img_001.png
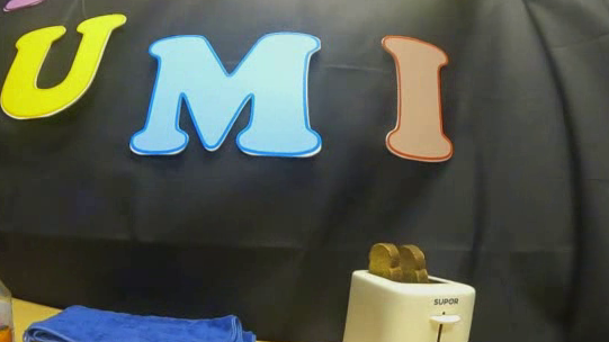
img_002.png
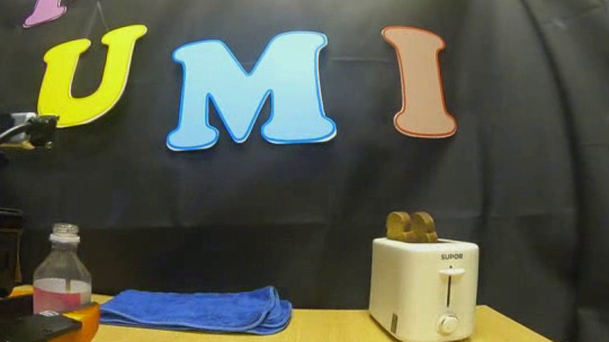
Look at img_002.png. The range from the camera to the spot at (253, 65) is 75 cm.
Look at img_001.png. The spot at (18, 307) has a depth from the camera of 50 cm.
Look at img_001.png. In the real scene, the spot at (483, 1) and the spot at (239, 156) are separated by 83 cm, point to point.
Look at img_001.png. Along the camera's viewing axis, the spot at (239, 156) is 62 cm out.
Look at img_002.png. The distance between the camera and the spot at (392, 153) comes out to 73 cm.
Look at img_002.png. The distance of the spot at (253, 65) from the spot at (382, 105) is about 29 cm.
